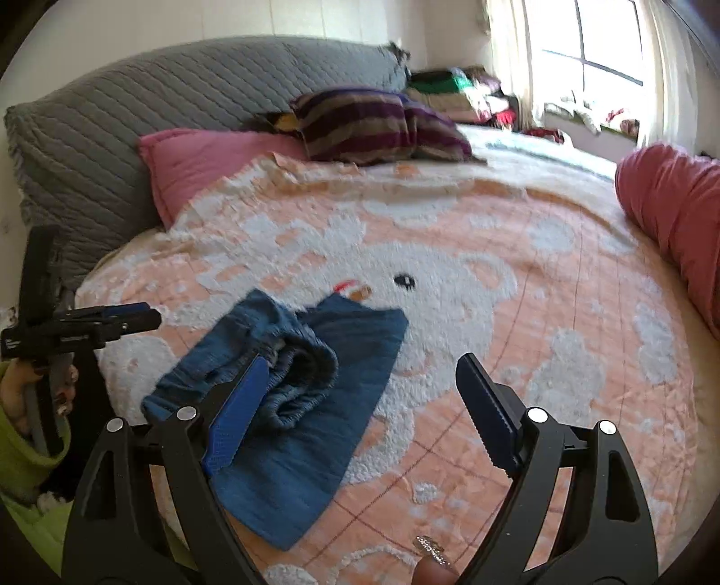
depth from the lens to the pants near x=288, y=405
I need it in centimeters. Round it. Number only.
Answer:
19
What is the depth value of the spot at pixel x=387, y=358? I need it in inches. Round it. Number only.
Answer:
9
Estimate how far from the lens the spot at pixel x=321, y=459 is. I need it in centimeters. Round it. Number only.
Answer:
17
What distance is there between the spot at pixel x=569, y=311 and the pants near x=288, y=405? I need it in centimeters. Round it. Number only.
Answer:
34
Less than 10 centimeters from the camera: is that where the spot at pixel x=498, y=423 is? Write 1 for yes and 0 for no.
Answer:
1
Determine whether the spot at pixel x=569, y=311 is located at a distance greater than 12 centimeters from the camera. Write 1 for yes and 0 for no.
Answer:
1
